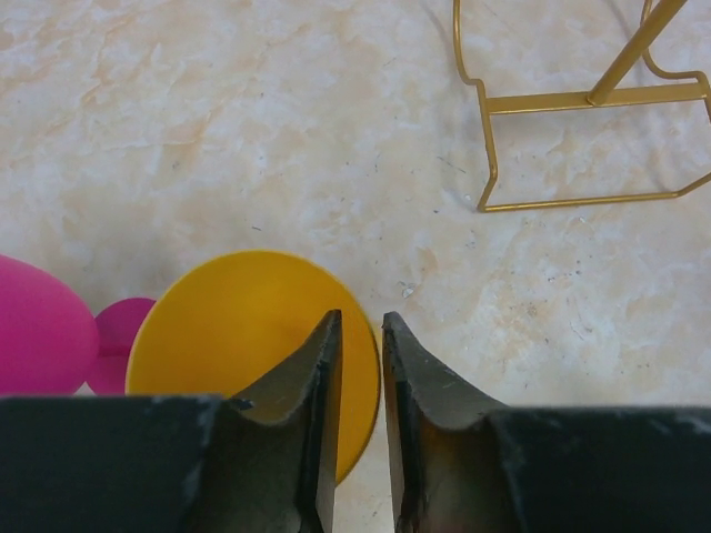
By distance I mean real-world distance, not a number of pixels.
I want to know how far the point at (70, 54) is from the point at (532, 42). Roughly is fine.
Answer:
about 0.38 metres
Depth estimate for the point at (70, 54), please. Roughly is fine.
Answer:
about 0.36 metres
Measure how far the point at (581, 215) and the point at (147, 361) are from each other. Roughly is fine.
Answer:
about 0.30 metres
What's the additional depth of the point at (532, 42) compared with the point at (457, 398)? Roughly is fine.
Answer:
about 0.27 metres
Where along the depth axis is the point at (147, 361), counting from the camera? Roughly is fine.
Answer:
about 0.13 metres
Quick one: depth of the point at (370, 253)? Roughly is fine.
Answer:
about 0.31 metres
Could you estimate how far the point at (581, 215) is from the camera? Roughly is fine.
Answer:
about 0.31 metres
